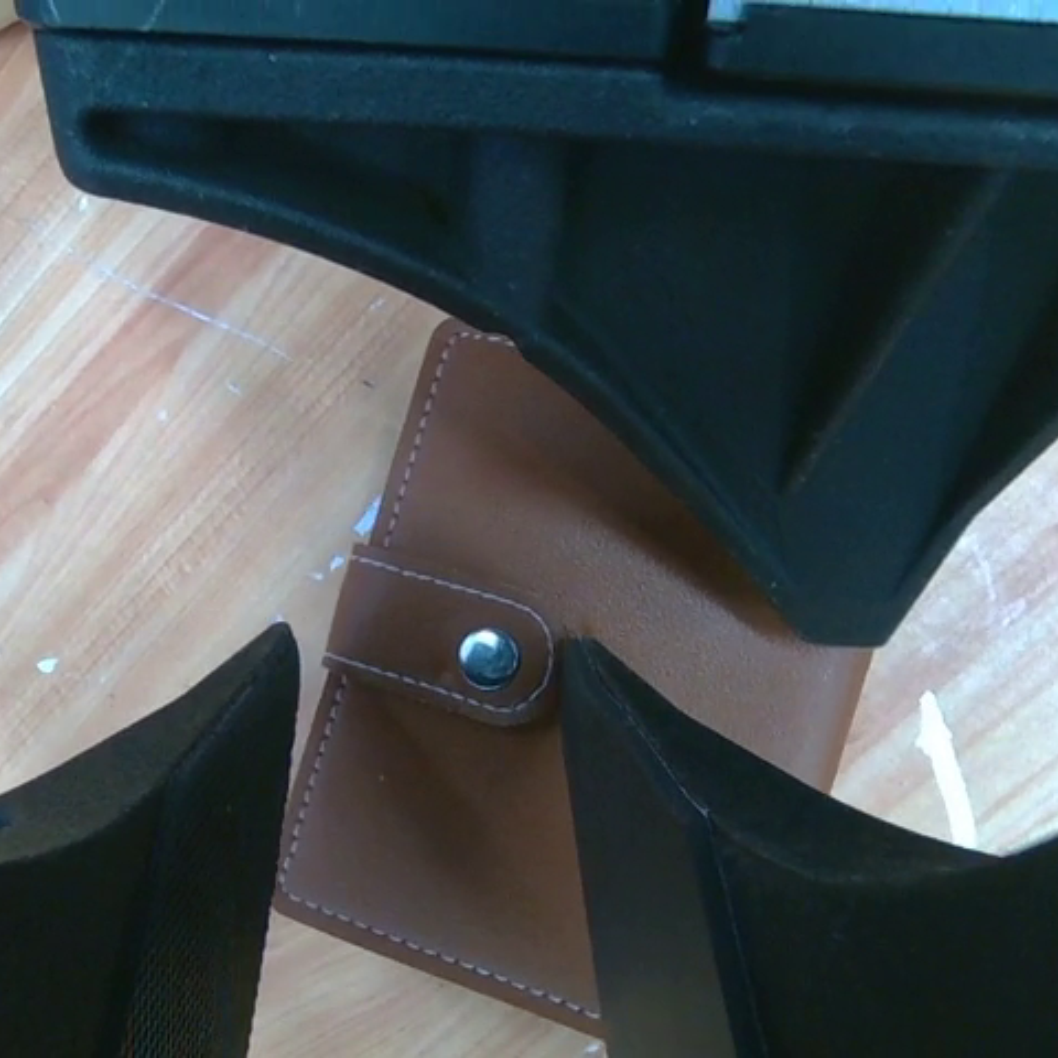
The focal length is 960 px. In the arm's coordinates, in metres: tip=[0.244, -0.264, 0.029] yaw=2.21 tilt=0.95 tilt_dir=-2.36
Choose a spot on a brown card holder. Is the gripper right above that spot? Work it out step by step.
Brown card holder: pixel (536, 541)
Where the gripper would land: (433, 655)
Error right in the image ≈ 0.016 m
Error up in the image ≈ 0.019 m
Image right, in the arm's axes = (cos(yaw), sin(yaw)) = (cos(2.21), sin(2.21)) = (-0.597, 0.803)
Image up, in the arm's axes = (-sin(yaw), cos(yaw)) = (-0.803, -0.597)
Move = error right × image right + error up × image up = 0.016 × (-0.597, 0.803) + 0.019 × (-0.803, -0.597) = (-0.025, 0.002) m
Goal = tip + move = (0.244, -0.264) + (-0.025, 0.002) = (0.219, -0.262) m
Distance to move = √((-0.025)² + 0.002²) = 0.025 m
Lined up (within 0.02 m)? 0.025 ≥ 0.02, so no
